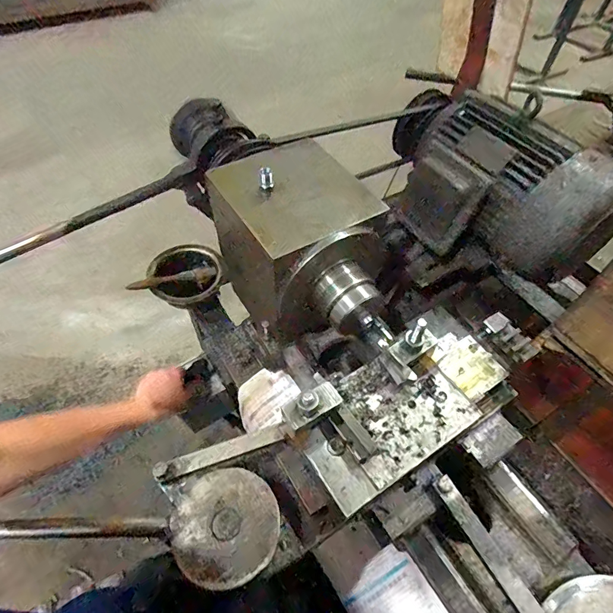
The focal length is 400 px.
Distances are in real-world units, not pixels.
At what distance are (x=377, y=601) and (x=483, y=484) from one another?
18.3cm

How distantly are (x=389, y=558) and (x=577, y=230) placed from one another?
48.6cm

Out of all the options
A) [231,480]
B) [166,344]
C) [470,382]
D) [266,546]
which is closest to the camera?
[266,546]

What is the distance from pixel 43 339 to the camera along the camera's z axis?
60.13 inches

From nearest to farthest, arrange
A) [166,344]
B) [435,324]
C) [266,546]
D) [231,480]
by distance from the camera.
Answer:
[266,546]
[231,480]
[435,324]
[166,344]

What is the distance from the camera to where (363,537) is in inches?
19.52

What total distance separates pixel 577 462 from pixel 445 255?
0.345 meters

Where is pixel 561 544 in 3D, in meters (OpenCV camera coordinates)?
(0.264, 0.246, 0.413)

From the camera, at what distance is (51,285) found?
1.757 metres

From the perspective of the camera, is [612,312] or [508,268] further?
[508,268]

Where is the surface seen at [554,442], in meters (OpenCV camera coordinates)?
(0.353, 0.194, 0.568)

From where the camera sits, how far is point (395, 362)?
0.427 meters

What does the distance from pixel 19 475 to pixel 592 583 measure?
1.844 feet

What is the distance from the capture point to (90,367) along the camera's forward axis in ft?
4.737

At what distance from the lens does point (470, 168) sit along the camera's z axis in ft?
1.841

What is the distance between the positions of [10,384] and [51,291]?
0.512m

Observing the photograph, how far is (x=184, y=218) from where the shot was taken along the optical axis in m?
1.845

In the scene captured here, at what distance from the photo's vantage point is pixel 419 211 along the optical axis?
0.607 metres

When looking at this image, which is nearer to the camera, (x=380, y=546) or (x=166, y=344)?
(x=380, y=546)

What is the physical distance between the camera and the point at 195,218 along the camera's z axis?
182.5 cm

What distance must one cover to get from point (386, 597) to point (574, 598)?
19.3 cm

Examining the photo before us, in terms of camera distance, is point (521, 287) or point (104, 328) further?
point (104, 328)

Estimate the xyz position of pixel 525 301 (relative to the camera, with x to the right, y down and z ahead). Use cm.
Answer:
(32.1, -0.7, 58.3)
